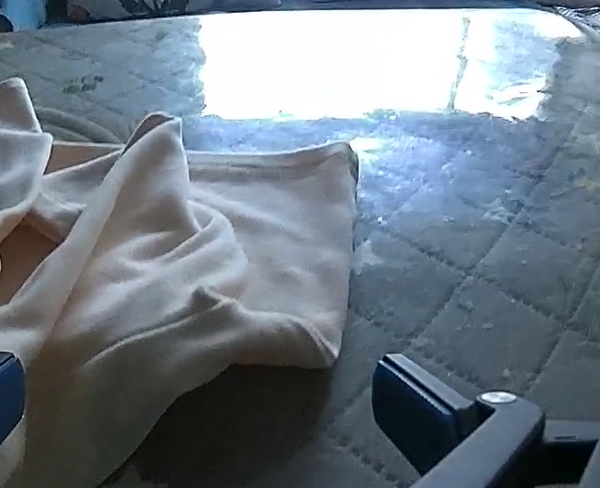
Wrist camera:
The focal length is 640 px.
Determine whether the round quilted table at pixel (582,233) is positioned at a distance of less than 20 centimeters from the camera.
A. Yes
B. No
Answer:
B
